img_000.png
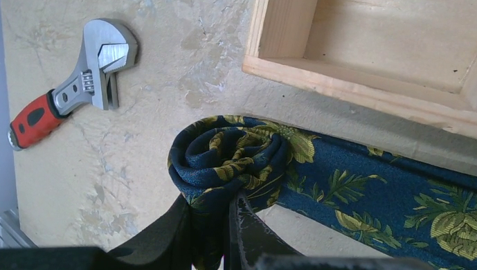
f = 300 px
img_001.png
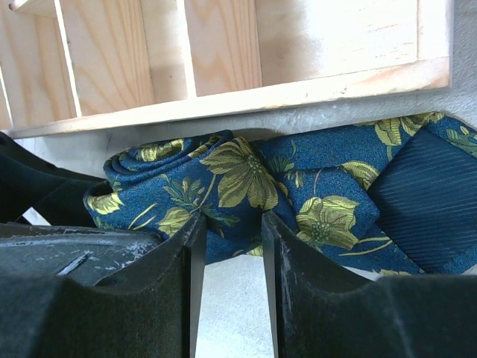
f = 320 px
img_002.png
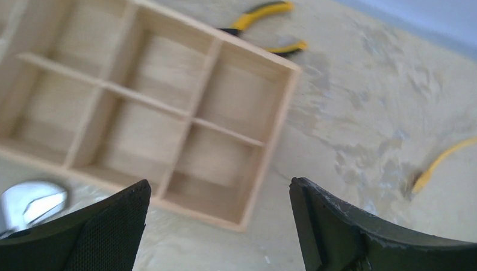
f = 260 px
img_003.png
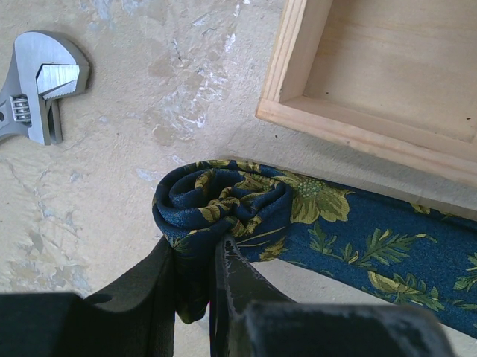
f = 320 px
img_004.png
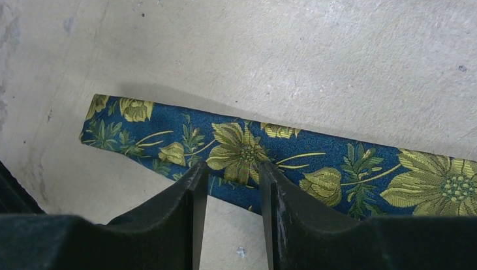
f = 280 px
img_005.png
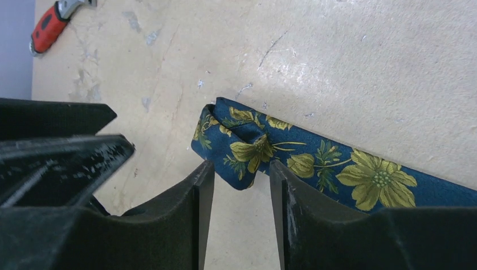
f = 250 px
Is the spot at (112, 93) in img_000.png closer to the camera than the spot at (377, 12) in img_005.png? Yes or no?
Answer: No.
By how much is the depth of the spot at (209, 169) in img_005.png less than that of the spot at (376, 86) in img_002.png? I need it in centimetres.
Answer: 20.4 centimetres.
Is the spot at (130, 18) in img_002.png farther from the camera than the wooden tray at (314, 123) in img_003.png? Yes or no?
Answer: Yes.
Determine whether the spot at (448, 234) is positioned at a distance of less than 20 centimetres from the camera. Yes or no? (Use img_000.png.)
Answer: Yes.
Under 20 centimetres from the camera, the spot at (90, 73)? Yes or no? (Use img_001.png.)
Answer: Yes.
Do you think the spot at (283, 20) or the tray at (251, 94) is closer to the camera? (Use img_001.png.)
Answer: The tray at (251, 94).
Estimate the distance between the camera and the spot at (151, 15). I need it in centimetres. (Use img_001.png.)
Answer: About 19.2 centimetres.
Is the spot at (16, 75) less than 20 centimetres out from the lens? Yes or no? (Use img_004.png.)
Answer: No.
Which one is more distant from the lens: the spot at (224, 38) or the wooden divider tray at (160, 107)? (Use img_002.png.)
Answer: The wooden divider tray at (160, 107).
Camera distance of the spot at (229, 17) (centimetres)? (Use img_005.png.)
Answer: About 20.6 centimetres.
